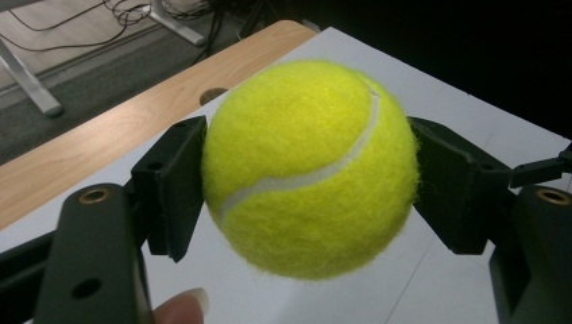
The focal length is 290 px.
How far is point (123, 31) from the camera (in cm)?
170.0
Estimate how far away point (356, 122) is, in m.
0.08
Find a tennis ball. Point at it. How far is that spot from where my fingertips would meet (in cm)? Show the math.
Where the fingertips would meet: pixel (298, 149), depth ≈ 10.8 cm
Tennis ball: pixel (310, 176), depth ≈ 7.5 cm
Ahead = object depth - fingertip depth = 7.5 - 10.8 = -3.3 cm
Right of the fingertips ≈ 0.2 cm
Down from the fingertips ≈ 0.8 cm
Distance = sqrt(ahead^2 + right^2 + down^2) = sqrt((-3.3)^2 + 0.2^2 + 0.8^2) = 3.4 cm
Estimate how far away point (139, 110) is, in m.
0.40
